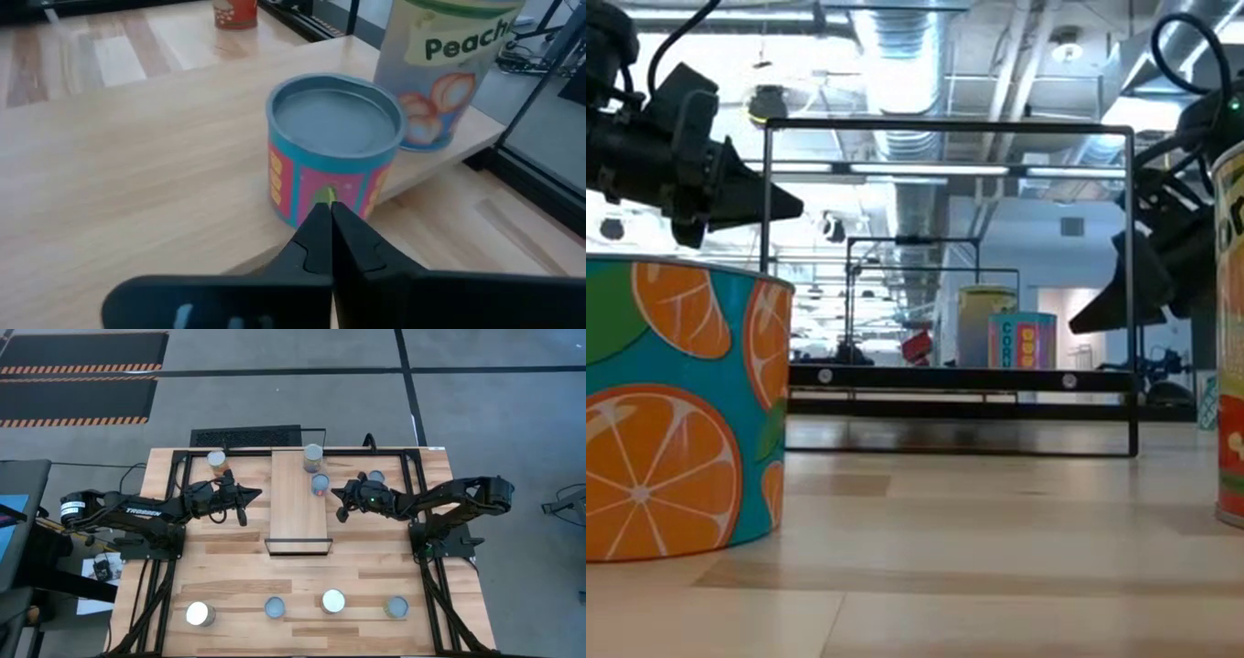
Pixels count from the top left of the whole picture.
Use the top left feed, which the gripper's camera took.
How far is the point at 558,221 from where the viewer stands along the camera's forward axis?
22.6 centimetres

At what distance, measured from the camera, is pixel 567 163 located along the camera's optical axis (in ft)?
5.408

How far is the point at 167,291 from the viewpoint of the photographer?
0.117ft

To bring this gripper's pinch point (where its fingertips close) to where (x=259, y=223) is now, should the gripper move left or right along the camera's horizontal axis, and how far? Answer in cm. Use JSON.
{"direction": "left", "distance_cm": 3.1}

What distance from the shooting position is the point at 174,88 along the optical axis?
246 mm

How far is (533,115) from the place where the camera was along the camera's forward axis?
1.970 meters

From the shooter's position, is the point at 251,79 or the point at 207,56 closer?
the point at 251,79

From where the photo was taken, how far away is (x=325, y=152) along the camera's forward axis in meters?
0.120

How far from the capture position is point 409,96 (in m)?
0.184

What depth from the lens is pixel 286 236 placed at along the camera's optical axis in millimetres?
154

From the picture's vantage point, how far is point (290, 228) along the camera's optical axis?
15.8cm

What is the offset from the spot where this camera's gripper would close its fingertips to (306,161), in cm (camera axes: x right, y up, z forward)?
(-0.7, 2.0, 1.6)

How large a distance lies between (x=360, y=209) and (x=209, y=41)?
1.241 feet

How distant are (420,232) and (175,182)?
0.556 feet

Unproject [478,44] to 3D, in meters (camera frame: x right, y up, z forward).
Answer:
(0.095, 0.064, 0.156)

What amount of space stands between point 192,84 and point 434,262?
0.756 ft

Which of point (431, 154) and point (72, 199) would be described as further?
point (431, 154)

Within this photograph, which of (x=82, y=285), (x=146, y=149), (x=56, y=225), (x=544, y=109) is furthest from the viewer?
(x=544, y=109)

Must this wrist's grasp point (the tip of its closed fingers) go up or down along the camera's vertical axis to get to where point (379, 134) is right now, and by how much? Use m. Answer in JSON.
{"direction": "up", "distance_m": 0.033}

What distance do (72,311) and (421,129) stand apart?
0.208 m

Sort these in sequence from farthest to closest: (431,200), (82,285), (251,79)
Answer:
(251,79)
(431,200)
(82,285)

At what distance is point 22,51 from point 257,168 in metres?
0.410

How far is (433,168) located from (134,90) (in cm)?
23.8

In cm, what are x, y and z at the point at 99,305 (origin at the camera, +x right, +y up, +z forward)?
(-8.3, -5.9, 12.5)

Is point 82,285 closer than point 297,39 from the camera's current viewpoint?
Yes

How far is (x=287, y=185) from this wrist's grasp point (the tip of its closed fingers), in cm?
3.7

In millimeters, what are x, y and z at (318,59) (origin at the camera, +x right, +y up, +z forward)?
(20, 104, 292)
